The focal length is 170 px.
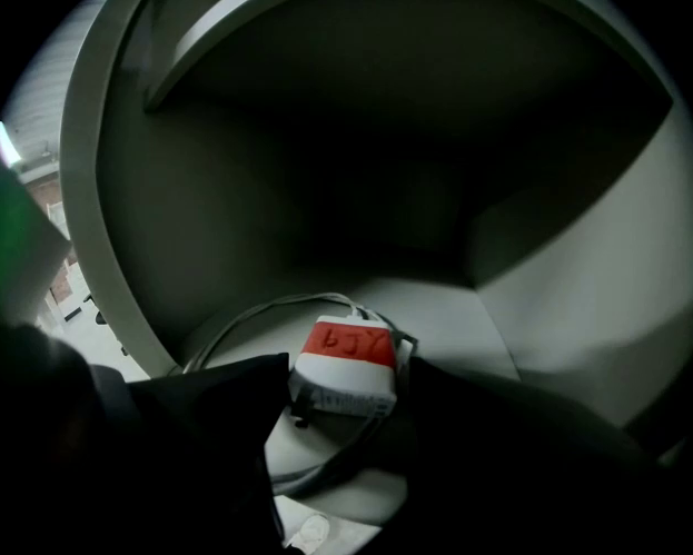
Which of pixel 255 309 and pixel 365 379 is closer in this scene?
pixel 365 379

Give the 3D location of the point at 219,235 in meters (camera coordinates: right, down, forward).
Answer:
(-0.122, -0.040, 0.137)

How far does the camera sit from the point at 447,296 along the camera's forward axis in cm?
20.4

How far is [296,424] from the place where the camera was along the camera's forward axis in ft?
0.259

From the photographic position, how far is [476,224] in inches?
8.72

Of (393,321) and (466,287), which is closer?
(393,321)

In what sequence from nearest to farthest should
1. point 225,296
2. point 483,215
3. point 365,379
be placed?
point 365,379 → point 225,296 → point 483,215

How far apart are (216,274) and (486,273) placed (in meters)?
0.312

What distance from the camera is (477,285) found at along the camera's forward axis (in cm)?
20.2

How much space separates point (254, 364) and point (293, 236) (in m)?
0.227

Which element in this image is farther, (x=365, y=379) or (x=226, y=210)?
(x=226, y=210)

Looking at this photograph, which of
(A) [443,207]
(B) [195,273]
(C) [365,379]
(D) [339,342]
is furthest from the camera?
(A) [443,207]

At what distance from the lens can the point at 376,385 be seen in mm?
74

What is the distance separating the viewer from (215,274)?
140 mm

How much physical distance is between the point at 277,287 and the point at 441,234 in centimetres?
34.8

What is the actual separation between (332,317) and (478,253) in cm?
23.5

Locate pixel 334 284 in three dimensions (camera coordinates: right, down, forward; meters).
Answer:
(-0.016, 0.009, 0.220)

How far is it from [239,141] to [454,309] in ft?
0.984

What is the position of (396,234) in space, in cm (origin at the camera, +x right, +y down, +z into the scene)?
(11.7, -10.2, 37.8)

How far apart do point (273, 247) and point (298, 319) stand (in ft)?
0.380

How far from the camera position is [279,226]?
0.223 metres

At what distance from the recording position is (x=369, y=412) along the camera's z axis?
75mm

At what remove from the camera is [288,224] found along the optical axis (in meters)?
0.241
